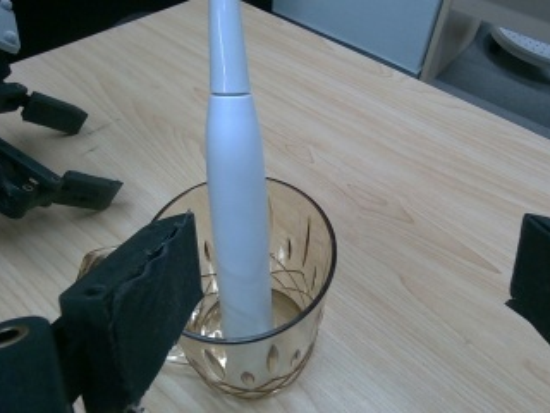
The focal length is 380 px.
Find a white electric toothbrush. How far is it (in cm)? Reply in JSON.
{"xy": [234, 150], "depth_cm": 14.2}
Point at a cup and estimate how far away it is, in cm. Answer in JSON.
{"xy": [248, 365], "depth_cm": 14.5}
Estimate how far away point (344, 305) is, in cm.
24.4
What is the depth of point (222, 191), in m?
0.148
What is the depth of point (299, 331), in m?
0.139
